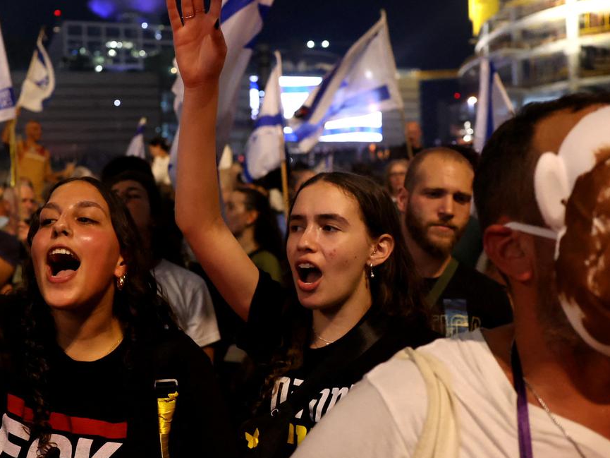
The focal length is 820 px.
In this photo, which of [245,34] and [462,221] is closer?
[462,221]

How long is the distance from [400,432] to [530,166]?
0.57 meters

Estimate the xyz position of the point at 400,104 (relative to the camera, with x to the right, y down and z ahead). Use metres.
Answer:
(1.08, -1.43, 9.65)

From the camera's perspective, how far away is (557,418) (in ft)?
5.38

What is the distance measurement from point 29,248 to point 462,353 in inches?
79.4

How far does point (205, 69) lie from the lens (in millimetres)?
2985

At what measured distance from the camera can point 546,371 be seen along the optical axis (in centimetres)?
167

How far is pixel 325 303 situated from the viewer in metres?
3.08

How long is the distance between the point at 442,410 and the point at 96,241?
5.53 feet

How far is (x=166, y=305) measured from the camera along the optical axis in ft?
10.1

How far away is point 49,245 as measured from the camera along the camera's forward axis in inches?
113

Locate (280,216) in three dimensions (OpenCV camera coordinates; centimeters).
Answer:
(-31, -16, 1014)

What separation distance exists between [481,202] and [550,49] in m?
69.5

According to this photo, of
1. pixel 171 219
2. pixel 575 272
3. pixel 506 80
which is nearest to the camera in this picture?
pixel 575 272

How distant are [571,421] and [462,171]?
297 cm

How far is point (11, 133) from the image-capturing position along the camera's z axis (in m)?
8.96

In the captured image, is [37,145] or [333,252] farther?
[37,145]

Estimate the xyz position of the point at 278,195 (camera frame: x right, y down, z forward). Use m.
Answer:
(-0.34, -0.42, 10.20)

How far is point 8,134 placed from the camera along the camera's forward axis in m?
9.49

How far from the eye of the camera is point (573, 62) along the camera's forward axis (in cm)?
6536

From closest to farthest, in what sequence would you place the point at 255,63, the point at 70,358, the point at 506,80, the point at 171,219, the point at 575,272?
the point at 575,272
the point at 70,358
the point at 171,219
the point at 255,63
the point at 506,80

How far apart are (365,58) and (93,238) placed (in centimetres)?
742
